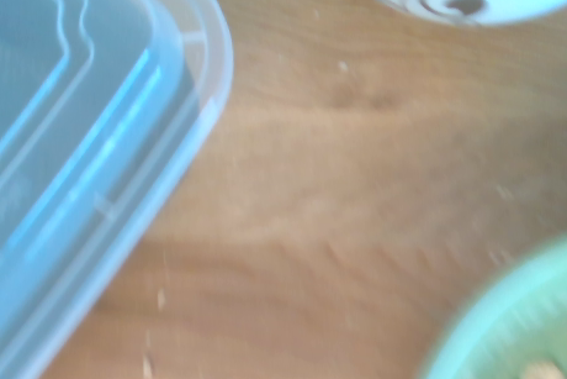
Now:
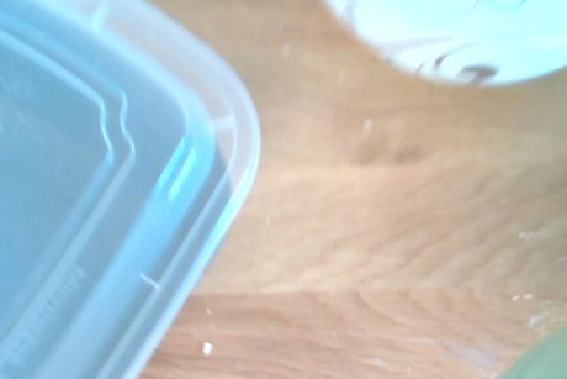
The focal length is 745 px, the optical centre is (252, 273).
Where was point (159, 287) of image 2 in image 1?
[111, 216]
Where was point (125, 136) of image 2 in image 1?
[80, 35]
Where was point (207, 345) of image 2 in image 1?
[161, 297]
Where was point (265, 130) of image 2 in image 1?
[232, 66]
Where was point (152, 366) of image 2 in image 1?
[97, 314]
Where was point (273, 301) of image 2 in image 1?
[234, 253]
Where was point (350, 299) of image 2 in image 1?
[319, 254]
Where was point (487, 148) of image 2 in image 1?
[468, 101]
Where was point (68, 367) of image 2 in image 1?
[1, 300]
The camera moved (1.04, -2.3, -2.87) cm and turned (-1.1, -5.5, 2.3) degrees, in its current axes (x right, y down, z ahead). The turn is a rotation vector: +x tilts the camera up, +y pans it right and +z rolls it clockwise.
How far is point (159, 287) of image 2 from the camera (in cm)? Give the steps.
Same point in image 1: (111, 216)
Lens distortion: small
Without the rotation = (111, 216) rotated by (1.1, 5.5, -2.3) degrees = (181, 207)
Shift in y = 207 - 287 = -80 px
Pixels from centre = 207 - 273 = -66 px
Depth = (focal length * move down - pixels from centre * move ahead) / shift = (745 * (-2.3) - (-66) * (-2.87)) / (-80) = (-1713.5 - 189.42) / (-80) = -1902.92 / (-80) = 23.8 cm
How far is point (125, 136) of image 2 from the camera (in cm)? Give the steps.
Same point in image 1: (80, 35)
Lens distortion: small
Without the rotation = (80, 35) rotated by (1.1, 5.5, -2.3) degrees = (144, 29)
Shift in y = 29 - 136 = -107 px
Pixels from centre = 29 - 273 = -244 px
Depth = (focal length * move down - pixels from centre * move ahead) / shift = (745 * (-2.3) - (-244) * (-2.87)) / (-107) = (-1713.5 - 700.28) / (-107) = -2413.78 / (-107) = 22.6 cm
